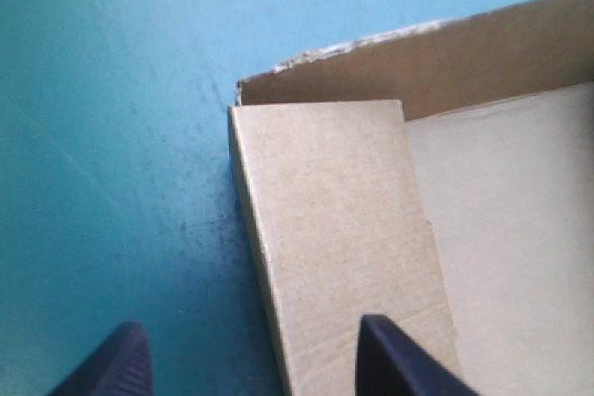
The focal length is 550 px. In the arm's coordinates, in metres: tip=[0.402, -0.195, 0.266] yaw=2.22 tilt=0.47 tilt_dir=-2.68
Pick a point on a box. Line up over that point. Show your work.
Box: pixel (488, 228)
Spot straight below the gripper: (220, 305)
Offset right in the picture ≈ 0.154 m
Offset up in the picture ≈ 0.040 m
Picture right, in the arm's axes = (cos(yaw), sin(yaw)) = (cos(2.22), sin(2.22)) = (-0.605, 0.797)
Picture up, in the arm's axes = (-sin(yaw), cos(yaw)) = (-0.797, -0.605)
Move = offset right × picture right + offset up × picture up = 0.154 × (-0.605, 0.797) + 0.040 × (-0.797, -0.605) = (-0.125, 0.099) m
New position = tip + move = (0.402, -0.195) + (-0.125, 0.099) = (0.277, -0.096) m
Length of the move = √((-0.125)² + 0.099²) = 0.159 m
Lined up before the move (within 0.02 m)? 0.159 ≥ 0.02, so no
